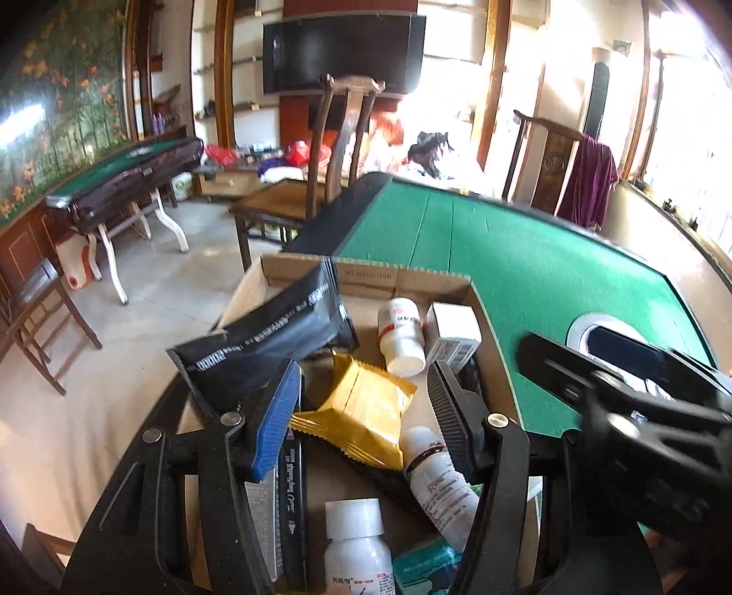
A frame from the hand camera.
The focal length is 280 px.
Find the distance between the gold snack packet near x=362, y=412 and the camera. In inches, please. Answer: Its depth is about 5.5 in.
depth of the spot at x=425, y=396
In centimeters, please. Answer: 19.6 cm.
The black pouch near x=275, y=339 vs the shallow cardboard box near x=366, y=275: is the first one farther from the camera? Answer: nope
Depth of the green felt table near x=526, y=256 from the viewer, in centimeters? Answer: It's 37.7 cm away.
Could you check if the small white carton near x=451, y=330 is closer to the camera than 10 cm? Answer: nope
